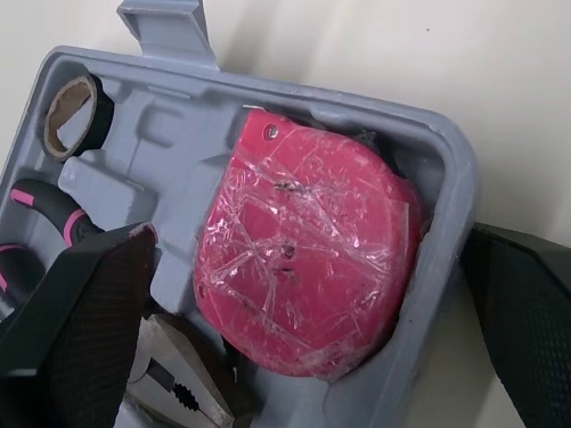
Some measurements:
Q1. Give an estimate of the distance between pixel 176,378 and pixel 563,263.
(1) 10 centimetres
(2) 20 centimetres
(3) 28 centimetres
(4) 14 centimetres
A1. 1

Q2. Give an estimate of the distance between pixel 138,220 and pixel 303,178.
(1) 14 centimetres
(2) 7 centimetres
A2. 2

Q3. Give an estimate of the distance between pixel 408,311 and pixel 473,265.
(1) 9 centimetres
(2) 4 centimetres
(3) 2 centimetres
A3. 3

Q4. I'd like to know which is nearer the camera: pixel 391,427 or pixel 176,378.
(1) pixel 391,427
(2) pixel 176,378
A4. 1

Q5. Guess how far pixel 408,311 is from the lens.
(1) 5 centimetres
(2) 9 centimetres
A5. 2

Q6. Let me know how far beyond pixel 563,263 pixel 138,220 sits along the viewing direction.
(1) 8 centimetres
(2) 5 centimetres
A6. 1

